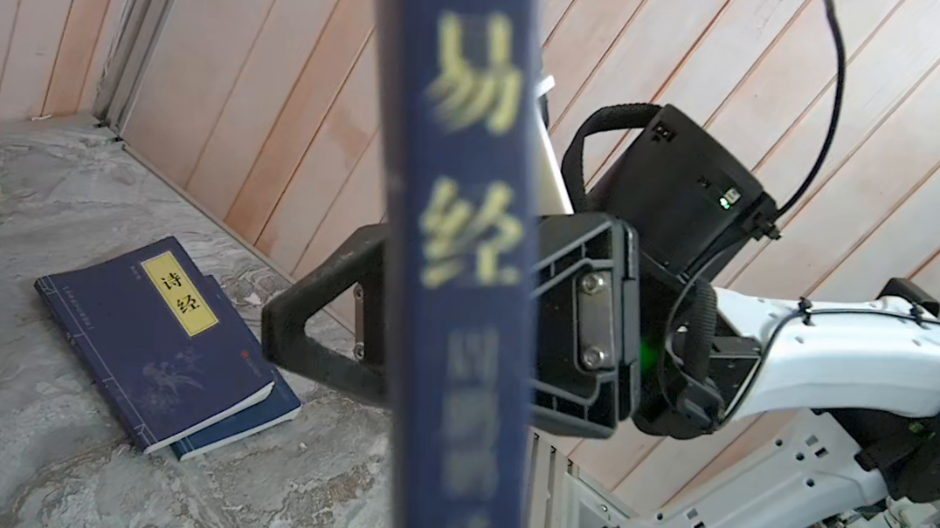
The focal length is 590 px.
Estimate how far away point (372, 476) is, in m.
0.592
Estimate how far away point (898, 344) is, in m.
0.363
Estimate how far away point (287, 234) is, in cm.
81.9
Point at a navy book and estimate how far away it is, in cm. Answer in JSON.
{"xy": [157, 332], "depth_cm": 53.0}
